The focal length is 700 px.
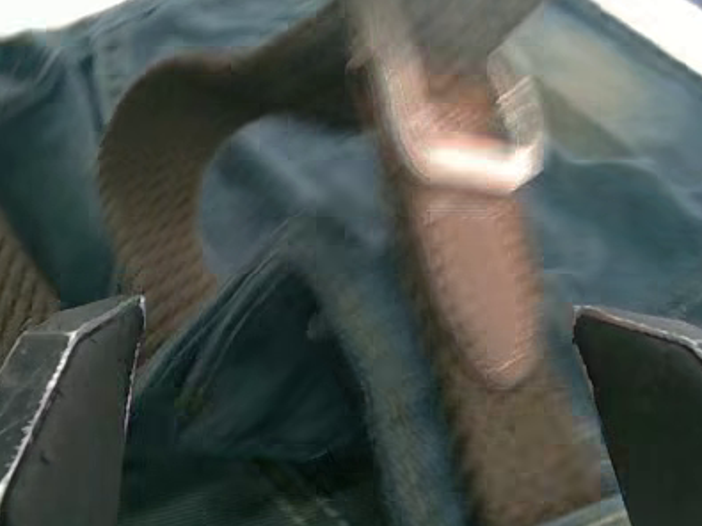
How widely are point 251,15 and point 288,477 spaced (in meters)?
0.217

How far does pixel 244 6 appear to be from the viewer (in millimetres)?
299

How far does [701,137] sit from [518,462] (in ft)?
1.093

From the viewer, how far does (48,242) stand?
0.170 meters

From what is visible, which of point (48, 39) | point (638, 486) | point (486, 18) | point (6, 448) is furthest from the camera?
point (48, 39)

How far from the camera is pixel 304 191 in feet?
0.792

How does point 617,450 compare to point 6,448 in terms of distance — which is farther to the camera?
point 617,450

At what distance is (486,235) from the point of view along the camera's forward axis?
0.119 m

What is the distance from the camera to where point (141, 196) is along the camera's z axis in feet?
0.521

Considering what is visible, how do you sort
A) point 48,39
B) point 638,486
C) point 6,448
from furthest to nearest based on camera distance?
point 48,39 → point 638,486 → point 6,448

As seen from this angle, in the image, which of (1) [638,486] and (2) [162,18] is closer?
(1) [638,486]

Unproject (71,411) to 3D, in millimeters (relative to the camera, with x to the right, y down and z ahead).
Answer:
(-29, 15, 70)

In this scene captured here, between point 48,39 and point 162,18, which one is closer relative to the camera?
point 48,39

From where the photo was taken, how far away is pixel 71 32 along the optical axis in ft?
0.793

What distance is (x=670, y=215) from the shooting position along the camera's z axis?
0.304 metres

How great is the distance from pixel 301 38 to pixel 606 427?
8.6 centimetres

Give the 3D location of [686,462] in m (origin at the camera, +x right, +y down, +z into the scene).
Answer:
(0.037, 0.022, 0.078)

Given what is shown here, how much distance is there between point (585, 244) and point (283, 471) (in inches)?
7.09

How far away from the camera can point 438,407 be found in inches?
4.40

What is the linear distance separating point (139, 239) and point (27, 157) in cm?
5.4

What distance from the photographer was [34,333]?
0.077 metres

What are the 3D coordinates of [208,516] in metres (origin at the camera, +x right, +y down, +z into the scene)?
(-0.028, 0.050, 0.139)

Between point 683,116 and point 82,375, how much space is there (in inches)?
15.66
